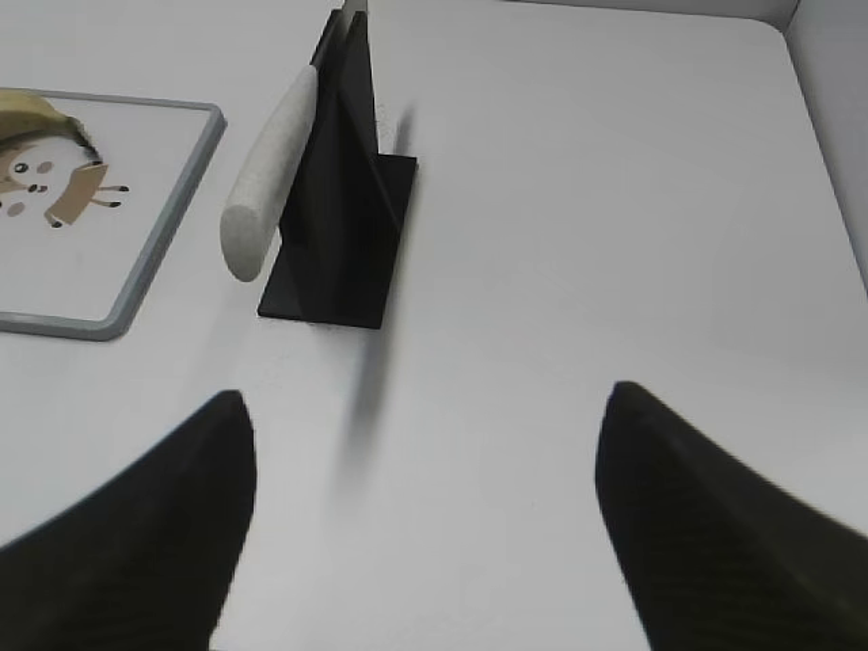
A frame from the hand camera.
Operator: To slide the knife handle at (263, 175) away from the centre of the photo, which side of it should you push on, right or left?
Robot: right
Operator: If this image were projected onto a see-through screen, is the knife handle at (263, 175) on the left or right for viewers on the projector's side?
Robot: left
